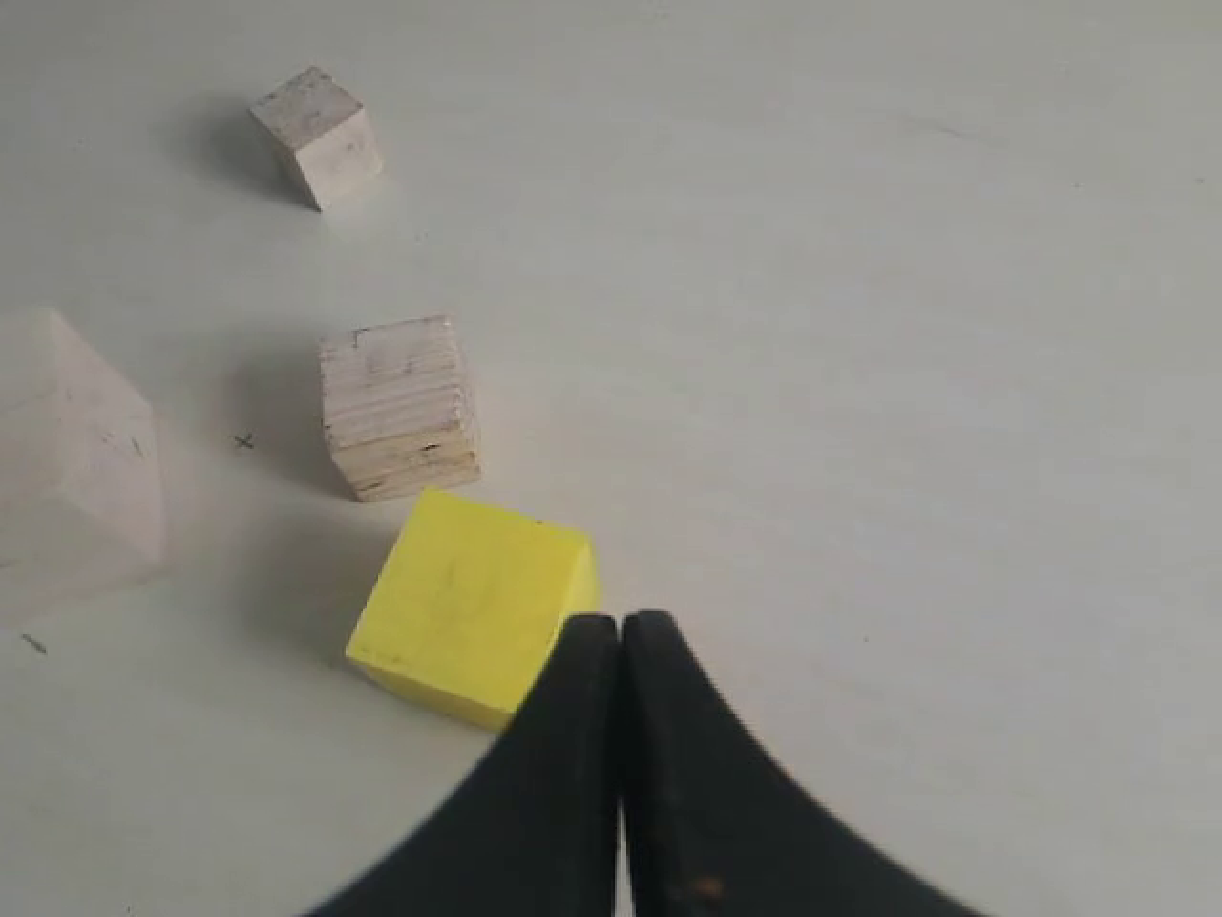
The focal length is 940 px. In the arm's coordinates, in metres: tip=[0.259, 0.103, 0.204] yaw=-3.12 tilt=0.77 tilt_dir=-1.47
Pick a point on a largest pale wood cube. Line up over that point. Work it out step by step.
Largest pale wood cube: pixel (69, 470)
Spot straight below the gripper: (646, 780)
Gap right in the picture ≈ -0.187 m
Gap up in the picture ≈ 0.090 m
Picture right, in the arm's axes = (cos(yaw), sin(yaw)) = (cos(-3.12), sin(-3.12)) = (-1.000, -0.022)
Picture up, in the arm's axes = (-sin(yaw), cos(yaw)) = (0.022, -1.000)
Move = gap right × picture right + gap up × picture up = -0.187 × (-1.000, -0.022) + 0.090 × (0.022, -1.000) = (0.189, -0.086) m
New position = tip + move = (0.259, 0.103) + (0.189, -0.086) = (0.448, 0.017) m
Length of the move = √(0.189² + (-0.086)²) = 0.208 m
Lined up to begin with (within 0.02 m)? 0.208 ≥ 0.02, so no
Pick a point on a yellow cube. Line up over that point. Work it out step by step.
Yellow cube: pixel (474, 604)
Spot straight below the gripper: (646, 780)
Gap right in the picture ≈ -0.053 m
Gap up in the picture ≈ 0.048 m
Picture right, in the arm's axes = (cos(yaw), sin(yaw)) = (cos(-3.12), sin(-3.12)) = (-1.000, -0.022)
Picture up, in the arm's axes = (-sin(yaw), cos(yaw)) = (0.022, -1.000)
Move = gap right × picture right + gap up × picture up = -0.053 × (-1.000, -0.022) + 0.048 × (0.022, -1.000) = (0.054, -0.047) m
New position = tip + move = (0.259, 0.103) + (0.054, -0.047) = (0.313, 0.056) m
Length of the move = √(0.054² + (-0.047)²) = 0.072 m
Lined up to begin with (within 0.02 m)? 0.072 ≥ 0.02, so no
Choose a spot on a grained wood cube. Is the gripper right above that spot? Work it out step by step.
Grained wood cube: pixel (398, 405)
Spot straight below the gripper: (646, 780)
Gap right in the picture ≈ -0.089 m
Gap up in the picture ≈ 0.125 m
Picture right, in the arm's axes = (cos(yaw), sin(yaw)) = (cos(-3.12), sin(-3.12)) = (-1.000, -0.022)
Picture up, in the arm's axes = (-sin(yaw), cos(yaw)) = (0.022, -1.000)
Move = gap right × picture right + gap up × picture up = -0.089 × (-1.000, -0.022) + 0.125 × (0.022, -1.000) = (0.092, -0.123) m
New position = tip + move = (0.259, 0.103) + (0.092, -0.123) = (0.351, -0.020) m
Length of the move = √(0.092² + (-0.123)²) = 0.154 m
Lined up (within 0.02 m)? 0.154 ≥ 0.02, so no
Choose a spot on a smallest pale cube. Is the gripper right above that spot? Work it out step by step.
Smallest pale cube: pixel (319, 132)
Spot straight below the gripper: (646, 780)
Gap right in the picture ≈ -0.142 m
Gap up in the picture ≈ 0.265 m
Picture right, in the arm's axes = (cos(yaw), sin(yaw)) = (cos(-3.12), sin(-3.12)) = (-1.000, -0.022)
Picture up, in the arm's axes = (-sin(yaw), cos(yaw)) = (0.022, -1.000)
Move = gap right × picture right + gap up × picture up = -0.142 × (-1.000, -0.022) + 0.265 × (0.022, -1.000) = (0.148, -0.262) m
New position = tip + move = (0.259, 0.103) + (0.148, -0.262) = (0.407, -0.159) m
Length of the move = √(0.148² + (-0.262)²) = 0.301 m
Lined up (within 0.02 m)? 0.301 ≥ 0.02, so no
